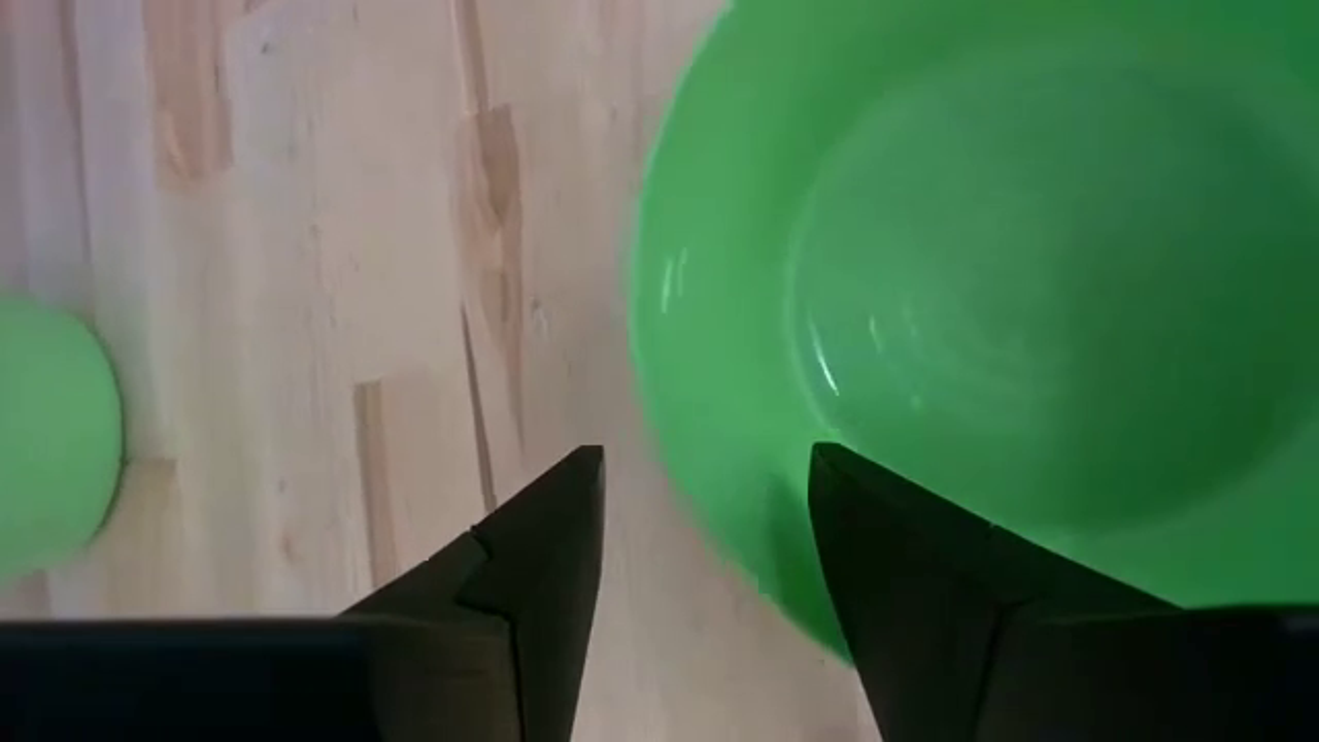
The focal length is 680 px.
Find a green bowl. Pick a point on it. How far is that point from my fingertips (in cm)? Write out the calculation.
Where the fingertips would meet: pixel (721, 482), depth ≈ 10.9 cm
Green bowl: pixel (62, 440), depth ≈ 21.7 cm
Ahead = object depth − fingertip depth = 21.7 − 10.9 = 10.8 cm
Right of the fingertips ≈ -20.4 cm
Down from the fingertips ≈ 0.5 cm
Straight-line distance = √(ahead² + right² + down²) = √(10.8² + (-20.4)² + 0.5²) = 23.1 cm
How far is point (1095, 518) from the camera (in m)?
0.120
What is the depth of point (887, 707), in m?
0.082
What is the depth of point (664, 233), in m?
0.130
